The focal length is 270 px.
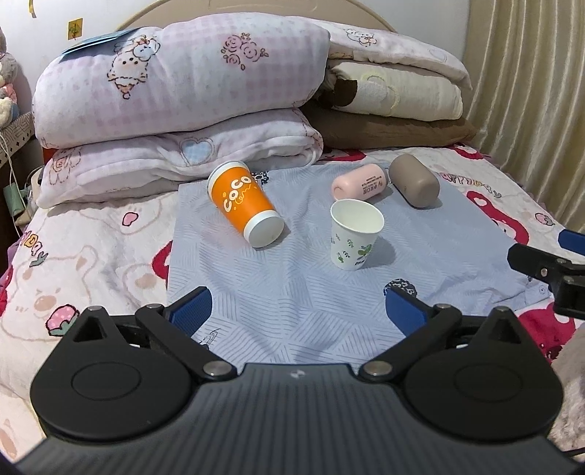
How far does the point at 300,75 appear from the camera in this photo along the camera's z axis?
0.478 metres

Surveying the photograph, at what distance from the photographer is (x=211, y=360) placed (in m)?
0.064

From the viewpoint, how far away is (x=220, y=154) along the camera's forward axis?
1.688 ft

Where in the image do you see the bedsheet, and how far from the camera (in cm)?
[91, 255], 33.1 cm

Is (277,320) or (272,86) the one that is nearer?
(277,320)

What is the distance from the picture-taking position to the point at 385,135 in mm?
728

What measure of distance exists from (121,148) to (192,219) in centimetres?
20.9

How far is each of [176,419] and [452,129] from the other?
1.005 m

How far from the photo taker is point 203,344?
27.7 centimetres

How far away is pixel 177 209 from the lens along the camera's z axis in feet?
1.589

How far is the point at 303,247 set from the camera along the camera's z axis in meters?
0.401

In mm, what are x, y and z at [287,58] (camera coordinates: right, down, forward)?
(-15, -318, 442)

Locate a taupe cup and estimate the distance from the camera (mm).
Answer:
(415, 179), 481 mm

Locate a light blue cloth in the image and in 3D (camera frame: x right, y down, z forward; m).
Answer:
(292, 292), at (-0.003, 0.082, 0.337)

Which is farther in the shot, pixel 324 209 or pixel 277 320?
pixel 324 209

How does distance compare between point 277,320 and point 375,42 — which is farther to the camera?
point 375,42

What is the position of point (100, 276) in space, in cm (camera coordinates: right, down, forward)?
(-27.2, 6.9, 30.6)

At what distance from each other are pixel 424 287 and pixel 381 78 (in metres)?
0.557

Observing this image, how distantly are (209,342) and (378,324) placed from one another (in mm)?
202

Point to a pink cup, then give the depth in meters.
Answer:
(360, 181), 0.467 meters

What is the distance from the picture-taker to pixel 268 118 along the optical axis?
1.736ft
